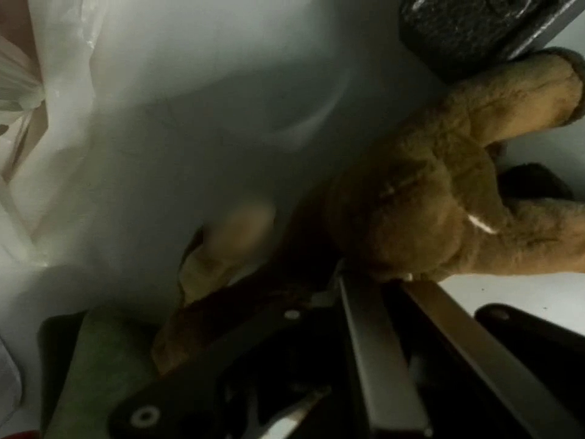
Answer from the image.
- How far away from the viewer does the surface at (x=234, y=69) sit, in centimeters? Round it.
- 25 cm
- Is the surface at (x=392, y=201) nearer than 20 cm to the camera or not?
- yes
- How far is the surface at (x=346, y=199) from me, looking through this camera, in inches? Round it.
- 6 in
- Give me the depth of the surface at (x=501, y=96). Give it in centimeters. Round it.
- 15 cm
